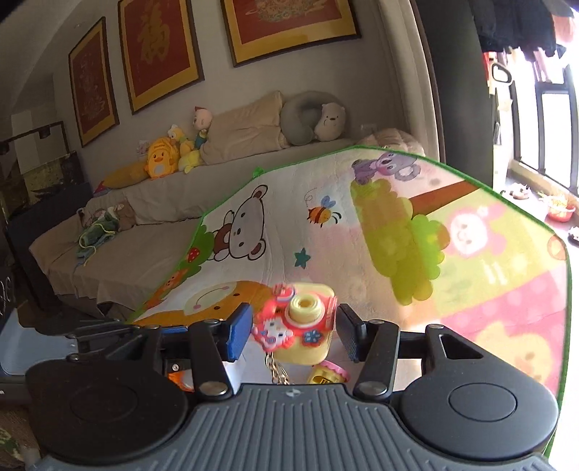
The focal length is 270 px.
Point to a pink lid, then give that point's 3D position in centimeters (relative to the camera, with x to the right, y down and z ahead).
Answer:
(332, 366), at (4.7, 14.8, 30.2)

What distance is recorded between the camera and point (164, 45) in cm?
125.2

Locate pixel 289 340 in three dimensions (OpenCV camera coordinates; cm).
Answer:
(-0.2, 4.7, 12.6)

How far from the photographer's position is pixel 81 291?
1.21 metres

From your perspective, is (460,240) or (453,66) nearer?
(460,240)

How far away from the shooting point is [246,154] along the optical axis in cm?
124.6

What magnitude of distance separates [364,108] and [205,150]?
2.767 ft

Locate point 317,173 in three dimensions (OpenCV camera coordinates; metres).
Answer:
(0.062, -0.179, 0.666)

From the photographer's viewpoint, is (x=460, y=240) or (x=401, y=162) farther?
(x=401, y=162)

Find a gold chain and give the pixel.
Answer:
(278,372)

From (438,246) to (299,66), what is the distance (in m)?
1.19

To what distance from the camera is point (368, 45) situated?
1.00 m

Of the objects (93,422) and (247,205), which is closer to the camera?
(93,422)

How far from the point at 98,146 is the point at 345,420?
2638 millimetres

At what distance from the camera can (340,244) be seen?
0.53m

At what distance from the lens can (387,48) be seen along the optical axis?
0.69m

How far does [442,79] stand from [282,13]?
93.1 cm

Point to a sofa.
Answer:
(152,202)

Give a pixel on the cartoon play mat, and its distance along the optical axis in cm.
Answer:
(489, 290), 32.6 cm

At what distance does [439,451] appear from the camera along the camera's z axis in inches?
1.36

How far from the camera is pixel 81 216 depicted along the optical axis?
1801 millimetres
